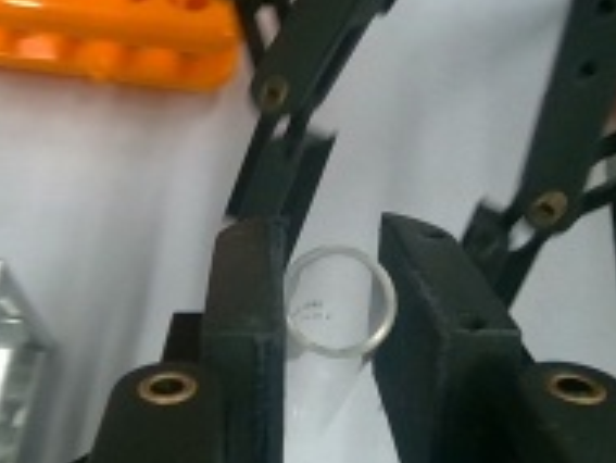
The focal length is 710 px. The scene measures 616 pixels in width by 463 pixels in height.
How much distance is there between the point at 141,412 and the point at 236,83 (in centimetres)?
24.6

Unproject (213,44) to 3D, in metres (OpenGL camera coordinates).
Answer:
(-0.035, 0.068, -0.255)

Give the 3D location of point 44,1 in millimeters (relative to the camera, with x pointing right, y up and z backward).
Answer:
(-94, 82, -245)

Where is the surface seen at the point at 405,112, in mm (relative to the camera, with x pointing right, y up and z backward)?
(41, 51, -305)

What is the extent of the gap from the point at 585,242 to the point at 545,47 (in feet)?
0.320

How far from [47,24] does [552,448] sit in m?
0.237

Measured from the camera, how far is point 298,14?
5.05 inches

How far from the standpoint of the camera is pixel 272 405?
0.080m

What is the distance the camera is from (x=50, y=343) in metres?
0.235

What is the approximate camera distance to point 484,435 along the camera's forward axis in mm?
80

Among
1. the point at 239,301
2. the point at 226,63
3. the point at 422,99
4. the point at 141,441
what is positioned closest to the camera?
the point at 141,441

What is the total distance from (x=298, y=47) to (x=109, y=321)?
0.154 m

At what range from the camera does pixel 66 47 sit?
26.9cm

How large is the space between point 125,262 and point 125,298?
0.046 feet

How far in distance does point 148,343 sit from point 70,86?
0.379ft

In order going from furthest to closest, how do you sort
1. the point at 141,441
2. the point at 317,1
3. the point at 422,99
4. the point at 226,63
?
1. the point at 422,99
2. the point at 226,63
3. the point at 317,1
4. the point at 141,441

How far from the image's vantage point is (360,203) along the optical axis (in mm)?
284

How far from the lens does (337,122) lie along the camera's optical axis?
0.980ft

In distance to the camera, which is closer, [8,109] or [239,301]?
[239,301]

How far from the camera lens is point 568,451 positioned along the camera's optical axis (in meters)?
0.064

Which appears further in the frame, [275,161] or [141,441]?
[275,161]

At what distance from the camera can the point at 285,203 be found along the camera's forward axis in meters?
0.151

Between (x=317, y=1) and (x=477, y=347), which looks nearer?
(x=477, y=347)
